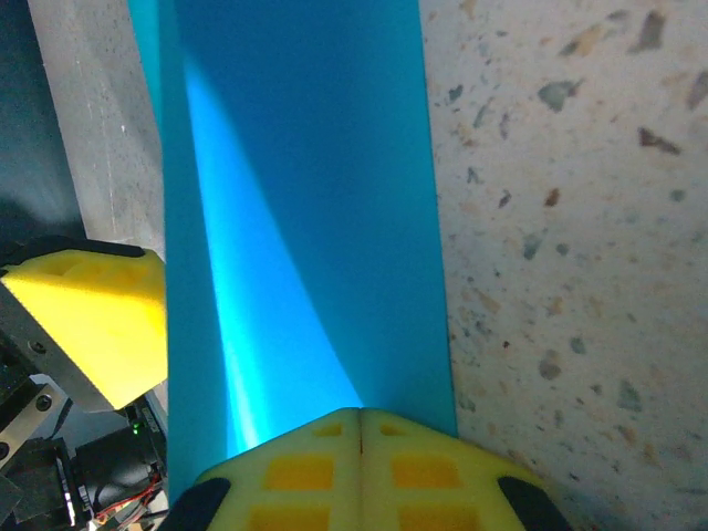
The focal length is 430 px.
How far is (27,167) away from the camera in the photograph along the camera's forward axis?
56.4 centimetres

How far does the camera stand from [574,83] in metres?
0.05

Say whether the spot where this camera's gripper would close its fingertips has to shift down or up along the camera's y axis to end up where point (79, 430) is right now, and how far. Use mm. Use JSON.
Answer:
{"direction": "down", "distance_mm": 123}

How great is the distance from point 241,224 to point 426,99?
56mm

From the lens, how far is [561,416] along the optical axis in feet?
0.19

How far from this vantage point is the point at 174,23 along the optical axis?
0.10 meters

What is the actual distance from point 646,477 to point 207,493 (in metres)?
0.06

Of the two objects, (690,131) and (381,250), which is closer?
(690,131)

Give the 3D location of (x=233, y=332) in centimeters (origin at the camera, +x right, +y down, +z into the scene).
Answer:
(-3.2, 1.6, 11.3)

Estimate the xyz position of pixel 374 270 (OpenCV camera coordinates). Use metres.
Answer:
(0.003, 0.000, 0.079)

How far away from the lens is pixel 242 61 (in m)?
0.09

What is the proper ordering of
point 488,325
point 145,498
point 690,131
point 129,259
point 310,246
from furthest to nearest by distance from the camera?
point 145,498 > point 129,259 > point 310,246 > point 488,325 > point 690,131

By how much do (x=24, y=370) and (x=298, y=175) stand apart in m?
0.13

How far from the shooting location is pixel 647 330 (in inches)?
1.85

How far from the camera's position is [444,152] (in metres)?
0.06

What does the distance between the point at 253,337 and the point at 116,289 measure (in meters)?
0.05

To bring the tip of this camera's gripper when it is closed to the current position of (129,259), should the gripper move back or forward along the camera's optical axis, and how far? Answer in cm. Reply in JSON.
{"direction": "forward", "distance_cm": 4.3}

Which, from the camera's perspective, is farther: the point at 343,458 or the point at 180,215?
the point at 180,215

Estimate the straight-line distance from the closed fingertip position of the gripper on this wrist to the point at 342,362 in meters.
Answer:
0.02

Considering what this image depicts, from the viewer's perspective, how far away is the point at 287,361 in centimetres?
10.4

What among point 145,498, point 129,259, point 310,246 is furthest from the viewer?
point 145,498

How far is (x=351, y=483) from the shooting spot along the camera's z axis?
2.46 inches

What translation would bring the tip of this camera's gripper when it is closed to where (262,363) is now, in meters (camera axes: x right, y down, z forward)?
(-0.025, -0.011, 0.018)

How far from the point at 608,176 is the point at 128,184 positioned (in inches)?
10.78

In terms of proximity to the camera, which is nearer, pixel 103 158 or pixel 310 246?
pixel 310 246

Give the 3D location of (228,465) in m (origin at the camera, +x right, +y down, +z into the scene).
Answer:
(-0.020, 0.031, 0.068)
